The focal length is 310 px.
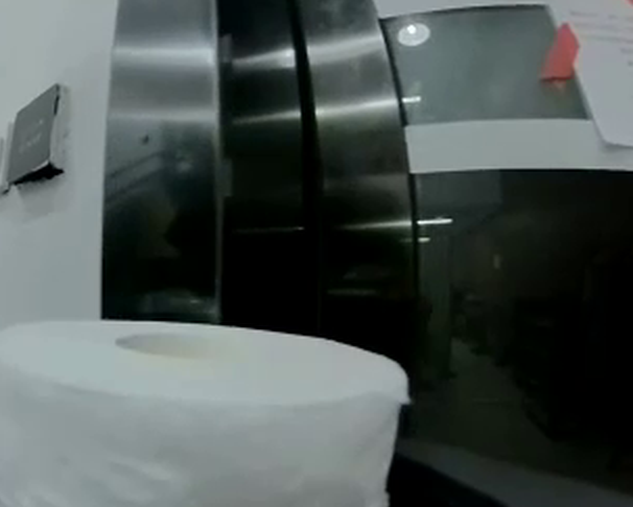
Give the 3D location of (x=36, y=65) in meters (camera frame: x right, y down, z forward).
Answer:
(-0.299, -0.238, 0.241)

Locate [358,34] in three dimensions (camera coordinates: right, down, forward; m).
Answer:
(0.066, -0.254, 0.356)

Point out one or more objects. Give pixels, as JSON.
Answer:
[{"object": "roll", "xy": [184, 476]}]

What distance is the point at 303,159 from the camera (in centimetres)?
34.0

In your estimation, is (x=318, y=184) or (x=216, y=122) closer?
(x=216, y=122)

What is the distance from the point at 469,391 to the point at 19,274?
47.5 centimetres

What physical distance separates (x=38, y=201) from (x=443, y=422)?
18.35 inches

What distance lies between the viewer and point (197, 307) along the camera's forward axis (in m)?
0.13

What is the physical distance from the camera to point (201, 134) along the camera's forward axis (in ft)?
0.45

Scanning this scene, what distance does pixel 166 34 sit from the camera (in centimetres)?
14.7

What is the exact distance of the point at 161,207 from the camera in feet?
0.45

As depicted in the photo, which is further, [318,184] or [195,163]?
[318,184]

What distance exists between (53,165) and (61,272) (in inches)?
3.96

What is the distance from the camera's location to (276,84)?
1.147 ft

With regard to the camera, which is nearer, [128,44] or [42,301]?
[128,44]

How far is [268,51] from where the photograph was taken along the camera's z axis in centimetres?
35.4

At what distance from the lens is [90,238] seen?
7.94 inches

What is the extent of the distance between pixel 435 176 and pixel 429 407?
0.23m
